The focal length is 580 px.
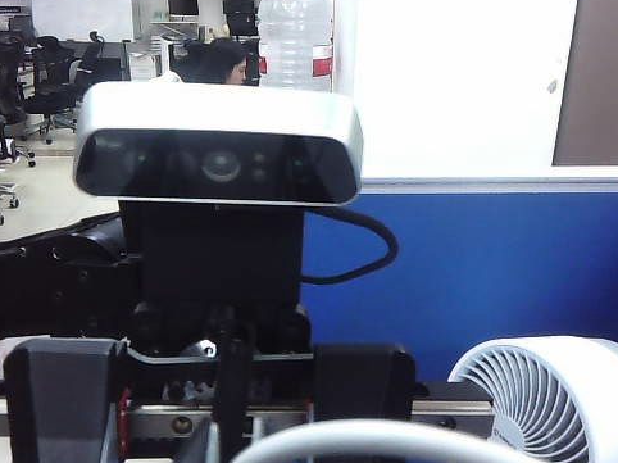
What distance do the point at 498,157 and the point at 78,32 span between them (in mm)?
4024

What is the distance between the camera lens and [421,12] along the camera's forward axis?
1.697 metres

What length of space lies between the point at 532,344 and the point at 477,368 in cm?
6.8

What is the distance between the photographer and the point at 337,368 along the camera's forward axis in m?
0.162

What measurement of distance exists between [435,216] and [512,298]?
14.5cm

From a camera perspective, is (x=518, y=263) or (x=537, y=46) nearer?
(x=518, y=263)

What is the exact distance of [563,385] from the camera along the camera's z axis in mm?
547

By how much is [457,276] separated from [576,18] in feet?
4.707

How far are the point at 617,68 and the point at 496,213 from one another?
1.325 metres

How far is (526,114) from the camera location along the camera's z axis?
71.65 inches

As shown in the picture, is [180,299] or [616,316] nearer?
[180,299]

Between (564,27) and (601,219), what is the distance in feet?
4.165

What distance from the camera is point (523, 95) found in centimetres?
179.8

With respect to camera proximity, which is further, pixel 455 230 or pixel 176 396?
pixel 455 230

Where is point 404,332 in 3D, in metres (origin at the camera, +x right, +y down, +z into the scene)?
(0.115, 0.122, 0.715)

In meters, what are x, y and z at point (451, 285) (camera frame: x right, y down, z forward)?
(0.169, 0.063, 0.700)

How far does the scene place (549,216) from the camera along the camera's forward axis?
2.234 feet

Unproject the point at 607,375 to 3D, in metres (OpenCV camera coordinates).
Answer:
(0.264, 0.127, 0.536)

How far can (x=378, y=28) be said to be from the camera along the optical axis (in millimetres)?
1708

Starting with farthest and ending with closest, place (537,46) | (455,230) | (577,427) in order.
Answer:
1. (537,46)
2. (455,230)
3. (577,427)

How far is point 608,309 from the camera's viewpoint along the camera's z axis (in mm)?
730

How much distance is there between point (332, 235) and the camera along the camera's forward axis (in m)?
0.667

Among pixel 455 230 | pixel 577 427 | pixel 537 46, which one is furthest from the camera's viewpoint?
pixel 537 46
